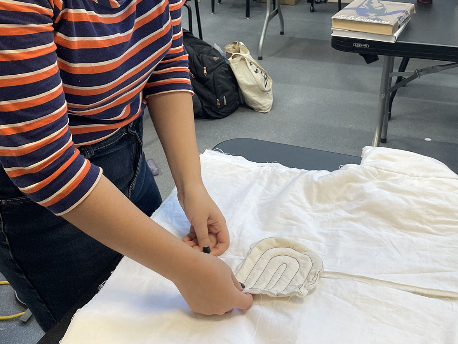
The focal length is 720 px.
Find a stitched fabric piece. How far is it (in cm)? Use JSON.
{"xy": [279, 268], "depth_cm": 119.9}
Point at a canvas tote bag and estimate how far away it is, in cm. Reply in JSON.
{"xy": [250, 77], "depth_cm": 292.9}
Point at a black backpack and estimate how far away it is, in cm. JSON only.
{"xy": [210, 80], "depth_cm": 287.2}
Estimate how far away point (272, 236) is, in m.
1.26
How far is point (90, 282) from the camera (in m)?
1.24
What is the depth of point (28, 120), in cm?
99.9
